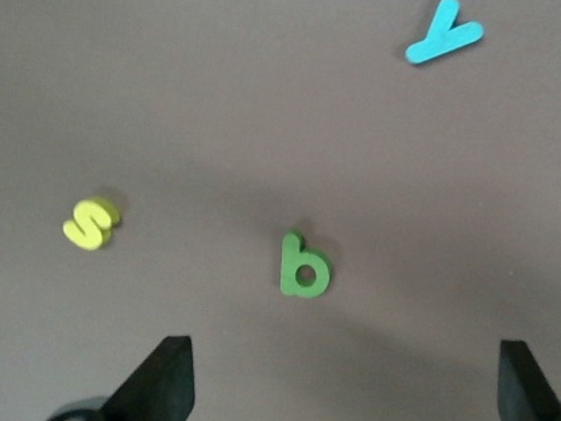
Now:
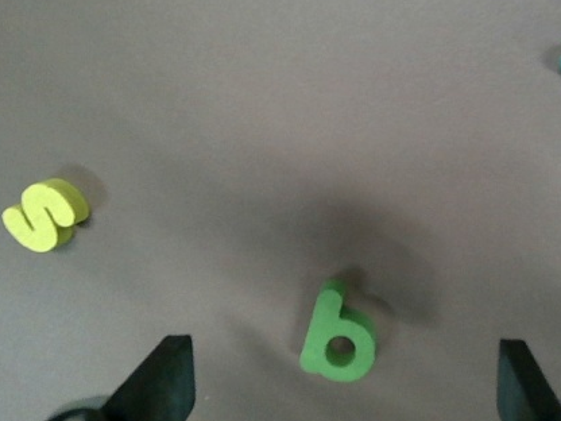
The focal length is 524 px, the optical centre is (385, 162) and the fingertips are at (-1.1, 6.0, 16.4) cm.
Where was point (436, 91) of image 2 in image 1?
[331, 89]
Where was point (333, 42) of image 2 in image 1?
[257, 70]
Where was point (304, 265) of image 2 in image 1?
[271, 222]
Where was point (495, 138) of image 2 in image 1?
[376, 111]
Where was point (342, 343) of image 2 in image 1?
[306, 270]
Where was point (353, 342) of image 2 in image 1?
[313, 267]
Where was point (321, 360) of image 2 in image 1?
[294, 285]
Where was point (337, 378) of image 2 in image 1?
[308, 295]
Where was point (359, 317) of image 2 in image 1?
[314, 249]
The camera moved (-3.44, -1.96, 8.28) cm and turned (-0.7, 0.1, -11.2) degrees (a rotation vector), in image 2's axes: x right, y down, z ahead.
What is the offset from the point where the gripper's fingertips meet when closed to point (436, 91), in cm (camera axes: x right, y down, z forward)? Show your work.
Same point in image 1: (331, 89)
Lens distortion: small
With the camera's turn undone = (331, 89) rotated by (0.7, -0.1, 11.2) degrees = (346, 73)
Disparity in x = 346 - 436 = -90 px
Pixels from centre = 346 - 385 = -39 px
Depth = (focal length * move right - pixels from centre * move ahead) / disparity = (524 * (-3.44) - (-39) * 8.28) / (-90) = (-1802.56 - (-322.92)) / (-90) = -1479.64 / (-90) = 16.4 cm
Right of the camera = (x - centre x) * depth / focal length = (436 - 385) * 16.4 / 524 = 1.6 cm
Down from the camera = (y - centre y) * depth / focal length = (91 - 162) * 16.4 / 524 = -2.2 cm
Offset = (right, down, depth) - fingertips = (1.6, -2.2, 16.4) - (-1.1, 6.0, 16.4) = (2.7, -8.2, 0.0) cm
Between the fingers? no
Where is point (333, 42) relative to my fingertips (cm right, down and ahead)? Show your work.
Same point in image 1: (257, 70)
Lens distortion: small
With the camera's turn undone = (257, 70) rotated by (0.7, -0.1, 11.2) degrees = (277, 40)
Disparity in x = 277 - 333 = -56 px
Pixels from centre = 277 - 385 = -108 px
Depth = (focal length * move right - pixels from centre * move ahead) / disparity = (524 * (-3.44) - (-108) * 8.28) / (-56) = (-1802.56 - (-894.24)) / (-56) = -908.32 / (-56) = 16.2 cm
Right of the camera = (x - centre x) * depth / focal length = (333 - 385) * 16.2 / 524 = -1.6 cm
Down from the camera = (y - centre y) * depth / focal length = (42 - 162) * 16.2 / 524 = -3.7 cm
Offset = (right, down, depth) - fingertips = (-1.6, -3.7, 16.2) - (-1.1, 6.0, 16.4) = (-0.5, -9.7, -0.2) cm
Between the fingers? no
